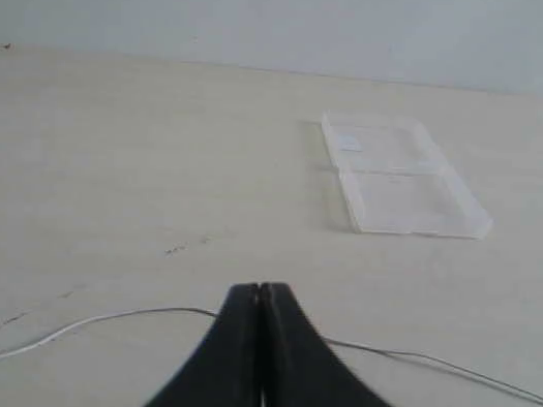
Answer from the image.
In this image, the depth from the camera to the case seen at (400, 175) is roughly twenty inches.
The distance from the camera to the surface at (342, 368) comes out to three inches.
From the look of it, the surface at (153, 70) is twenty-four inches from the camera.
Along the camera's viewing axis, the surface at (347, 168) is twenty inches out.
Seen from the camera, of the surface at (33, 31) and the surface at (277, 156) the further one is the surface at (33, 31).
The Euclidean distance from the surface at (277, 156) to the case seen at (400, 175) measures five inches.
